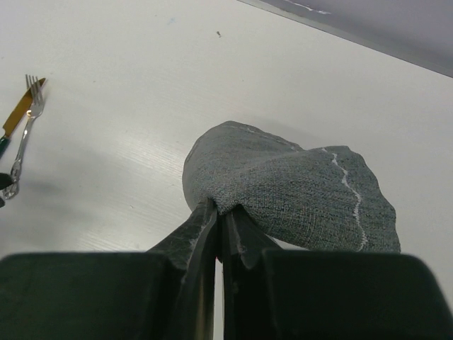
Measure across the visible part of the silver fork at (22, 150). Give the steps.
Physical size ≈ 19.2 cm
Endpoints: (14, 195), (37, 78)
Size in pixels = sqrt((37 - 14)^2 + (195 - 78)^2) = 119 px
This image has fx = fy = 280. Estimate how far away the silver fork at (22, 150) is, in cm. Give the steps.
Distance from the camera = focal length * physical size / size in pixels = 280 * 19.2 / 119 = 45.2 cm
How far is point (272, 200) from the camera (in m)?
0.130
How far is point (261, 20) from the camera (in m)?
0.470
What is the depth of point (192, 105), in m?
0.454
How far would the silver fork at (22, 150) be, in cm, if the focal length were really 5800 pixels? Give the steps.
Distance from the camera = focal length * physical size / size in pixels = 5800 * 19.2 / 119 = 935.8 cm
